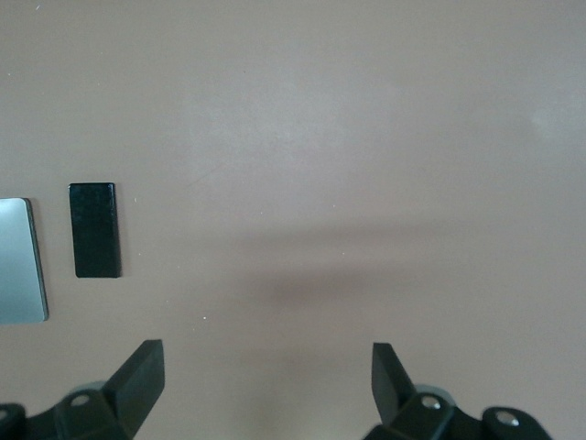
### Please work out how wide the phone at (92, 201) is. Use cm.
Maybe 7.7 cm.

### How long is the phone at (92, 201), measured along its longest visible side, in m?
My estimate is 0.156 m.

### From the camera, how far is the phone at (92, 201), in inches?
The camera is 22.6 in from the phone at (92, 201).

